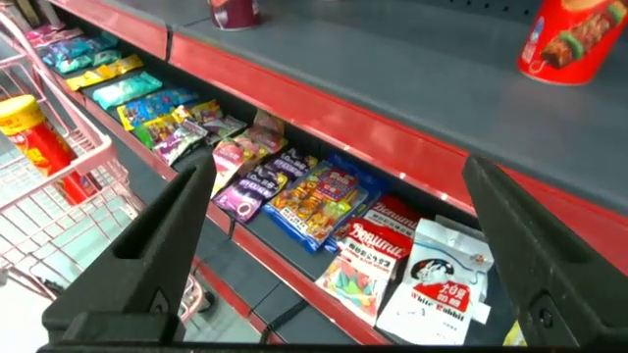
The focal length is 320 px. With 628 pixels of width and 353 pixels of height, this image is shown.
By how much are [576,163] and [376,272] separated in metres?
0.41

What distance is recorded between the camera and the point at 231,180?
2.633 feet

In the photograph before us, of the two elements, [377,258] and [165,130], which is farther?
[165,130]

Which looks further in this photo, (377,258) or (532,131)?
(377,258)

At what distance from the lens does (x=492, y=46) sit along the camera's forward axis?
0.38 meters

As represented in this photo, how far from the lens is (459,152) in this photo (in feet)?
0.79

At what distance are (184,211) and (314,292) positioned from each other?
55.0 cm

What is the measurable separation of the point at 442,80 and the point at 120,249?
0.32 meters

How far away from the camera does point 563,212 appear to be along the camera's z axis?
21.0 cm

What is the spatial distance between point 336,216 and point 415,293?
0.21 m

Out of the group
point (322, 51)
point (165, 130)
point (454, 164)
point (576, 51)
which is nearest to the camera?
point (454, 164)

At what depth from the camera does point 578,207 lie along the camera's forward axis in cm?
20.4

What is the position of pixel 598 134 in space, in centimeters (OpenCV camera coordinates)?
(21.7, -3.4, 25.1)

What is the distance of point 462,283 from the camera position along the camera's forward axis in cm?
55.8

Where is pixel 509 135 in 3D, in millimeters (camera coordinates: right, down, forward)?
(150, -33, 251)

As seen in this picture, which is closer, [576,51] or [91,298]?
[91,298]

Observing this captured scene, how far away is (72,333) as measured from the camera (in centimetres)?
6.2

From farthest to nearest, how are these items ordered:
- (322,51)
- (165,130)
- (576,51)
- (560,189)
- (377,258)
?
(165,130) > (377,258) > (322,51) > (576,51) > (560,189)

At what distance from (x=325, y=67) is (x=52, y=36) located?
1.80m

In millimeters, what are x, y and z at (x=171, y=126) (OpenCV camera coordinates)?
(-428, -152, 962)

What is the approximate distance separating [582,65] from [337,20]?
0.962ft

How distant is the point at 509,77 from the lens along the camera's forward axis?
32.6cm

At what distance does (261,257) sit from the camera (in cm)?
68.5
